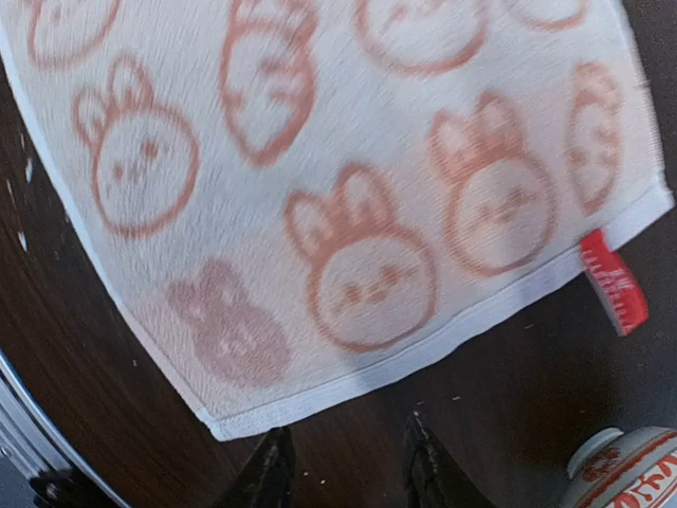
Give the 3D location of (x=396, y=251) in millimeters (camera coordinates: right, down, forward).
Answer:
(19, 0, 131)

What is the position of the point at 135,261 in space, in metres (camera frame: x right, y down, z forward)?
(-0.082, 0.004, 0.125)

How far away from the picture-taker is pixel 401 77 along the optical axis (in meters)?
0.113

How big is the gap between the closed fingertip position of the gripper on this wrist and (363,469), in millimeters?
97

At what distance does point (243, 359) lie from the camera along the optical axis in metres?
0.140

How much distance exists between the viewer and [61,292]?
12.6cm

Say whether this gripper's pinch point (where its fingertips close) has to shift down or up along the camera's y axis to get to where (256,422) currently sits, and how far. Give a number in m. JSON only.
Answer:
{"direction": "down", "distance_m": 0.025}

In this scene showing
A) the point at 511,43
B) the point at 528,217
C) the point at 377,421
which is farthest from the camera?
the point at 377,421

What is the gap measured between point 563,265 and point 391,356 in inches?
3.39

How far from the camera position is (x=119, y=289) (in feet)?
0.418

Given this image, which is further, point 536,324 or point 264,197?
point 536,324

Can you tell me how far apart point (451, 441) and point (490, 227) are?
4.53 inches

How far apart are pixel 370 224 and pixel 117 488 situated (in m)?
0.230

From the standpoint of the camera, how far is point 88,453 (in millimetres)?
155

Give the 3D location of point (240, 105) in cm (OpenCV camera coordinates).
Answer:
(-3.5, -5.0, 11.2)

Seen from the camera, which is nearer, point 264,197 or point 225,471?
point 264,197

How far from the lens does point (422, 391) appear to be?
0.152m

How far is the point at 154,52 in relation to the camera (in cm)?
10.3

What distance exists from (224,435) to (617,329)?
0.213m

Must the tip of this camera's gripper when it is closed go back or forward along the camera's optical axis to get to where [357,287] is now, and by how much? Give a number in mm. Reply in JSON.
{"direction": "forward", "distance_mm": 42}

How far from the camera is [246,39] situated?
0.105 metres

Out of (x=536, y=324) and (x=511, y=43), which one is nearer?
(x=511, y=43)

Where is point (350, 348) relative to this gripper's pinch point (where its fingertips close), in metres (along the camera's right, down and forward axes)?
(0.001, -0.015, 0.050)

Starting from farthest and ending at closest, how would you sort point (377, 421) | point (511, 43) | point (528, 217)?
point (377, 421) → point (528, 217) → point (511, 43)

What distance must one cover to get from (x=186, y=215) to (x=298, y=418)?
101mm

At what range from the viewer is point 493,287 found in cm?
13.9

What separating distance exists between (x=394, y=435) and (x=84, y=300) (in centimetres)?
15.8
